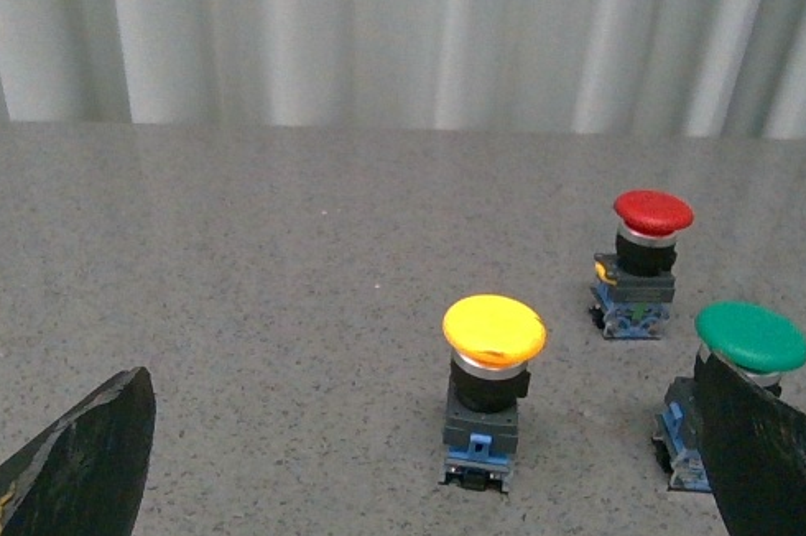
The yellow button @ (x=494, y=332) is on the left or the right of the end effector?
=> Right.
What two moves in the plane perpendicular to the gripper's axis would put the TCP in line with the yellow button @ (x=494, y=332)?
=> Right by 0.043 m, then down by 0.085 m.
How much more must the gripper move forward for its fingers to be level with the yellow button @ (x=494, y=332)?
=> 0.118 m.
